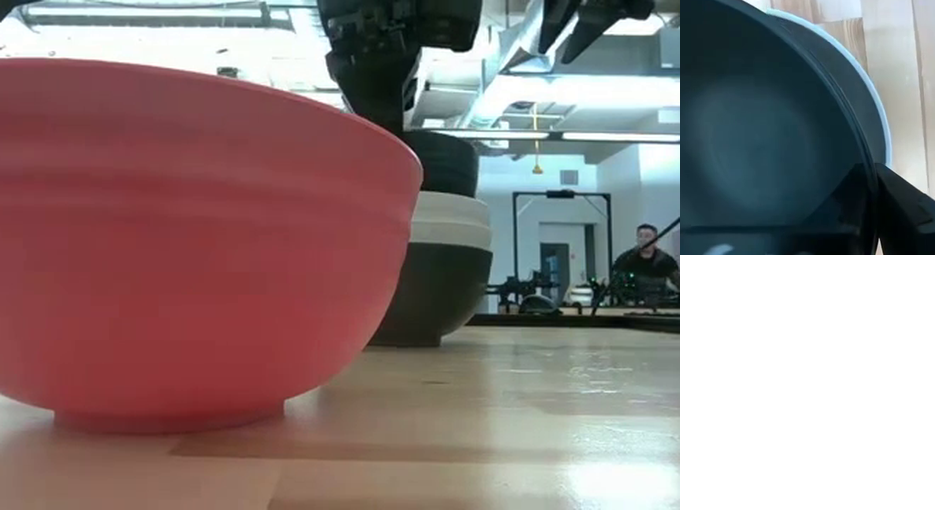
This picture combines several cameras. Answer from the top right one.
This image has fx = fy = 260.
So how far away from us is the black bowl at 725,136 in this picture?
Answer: About 5.8 inches.
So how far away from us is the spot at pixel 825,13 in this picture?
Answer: About 8.8 inches.
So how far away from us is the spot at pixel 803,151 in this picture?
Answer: About 5.4 inches.
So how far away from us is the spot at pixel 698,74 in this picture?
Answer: About 5.4 inches.
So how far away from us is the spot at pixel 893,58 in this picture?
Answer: About 8.5 inches.
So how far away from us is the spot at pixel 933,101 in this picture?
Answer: About 8.4 inches.
